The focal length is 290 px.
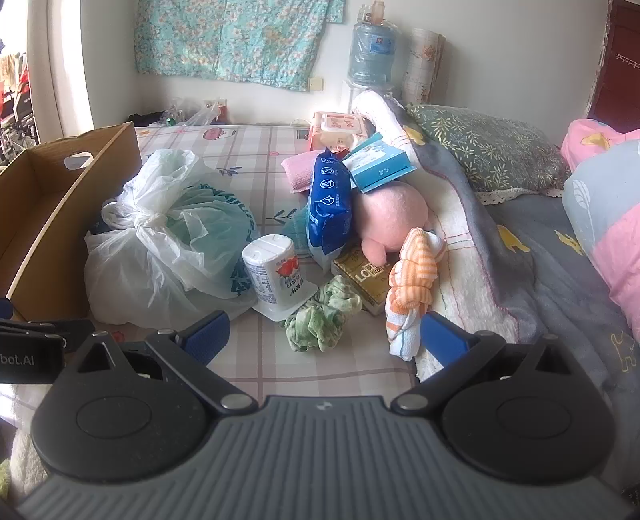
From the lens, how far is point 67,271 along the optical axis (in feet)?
0.837

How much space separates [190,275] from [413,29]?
2.049 meters

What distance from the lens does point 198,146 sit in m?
0.601

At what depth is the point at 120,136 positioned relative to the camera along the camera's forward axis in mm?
397

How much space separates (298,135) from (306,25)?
5.096ft

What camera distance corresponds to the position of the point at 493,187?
20.34 inches

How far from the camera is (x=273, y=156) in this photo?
58.5cm

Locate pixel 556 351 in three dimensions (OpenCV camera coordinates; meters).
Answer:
(0.072, 0.033, 0.069)

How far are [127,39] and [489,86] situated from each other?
8.959 ft

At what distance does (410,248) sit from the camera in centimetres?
31.3

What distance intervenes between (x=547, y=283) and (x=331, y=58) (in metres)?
2.023

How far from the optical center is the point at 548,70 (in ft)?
5.572

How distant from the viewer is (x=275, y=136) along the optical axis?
0.658 m

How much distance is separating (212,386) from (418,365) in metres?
0.284

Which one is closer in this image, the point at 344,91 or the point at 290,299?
the point at 290,299

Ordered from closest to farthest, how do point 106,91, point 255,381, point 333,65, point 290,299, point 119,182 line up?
point 255,381, point 290,299, point 119,182, point 106,91, point 333,65

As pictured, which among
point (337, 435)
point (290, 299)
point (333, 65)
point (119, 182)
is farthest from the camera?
point (333, 65)

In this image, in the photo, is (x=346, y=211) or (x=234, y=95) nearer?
(x=346, y=211)

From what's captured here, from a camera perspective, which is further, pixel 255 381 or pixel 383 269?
pixel 383 269

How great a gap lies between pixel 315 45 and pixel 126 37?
4.575 ft

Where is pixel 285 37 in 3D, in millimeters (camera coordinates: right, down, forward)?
(-270, -1420, 1676)

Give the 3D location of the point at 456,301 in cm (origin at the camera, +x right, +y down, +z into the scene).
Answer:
(14.5, 6.0, 30.6)

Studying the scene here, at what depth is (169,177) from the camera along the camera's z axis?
1.040 ft
